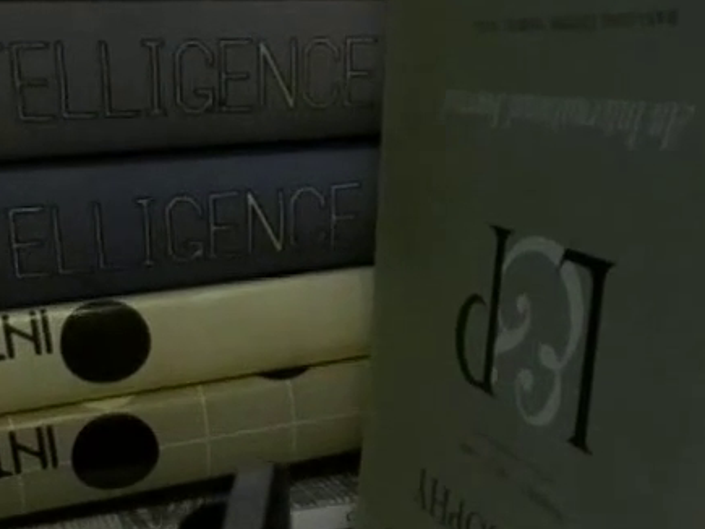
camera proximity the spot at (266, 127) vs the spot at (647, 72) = spot at (647, 72)
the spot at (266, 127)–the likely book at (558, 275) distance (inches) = 4.3
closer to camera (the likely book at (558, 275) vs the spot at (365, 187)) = likely book at (558, 275)
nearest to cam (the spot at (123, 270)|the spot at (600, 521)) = spot at (600, 521)
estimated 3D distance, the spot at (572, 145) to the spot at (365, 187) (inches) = 4.1
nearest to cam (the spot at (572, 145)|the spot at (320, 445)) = spot at (572, 145)
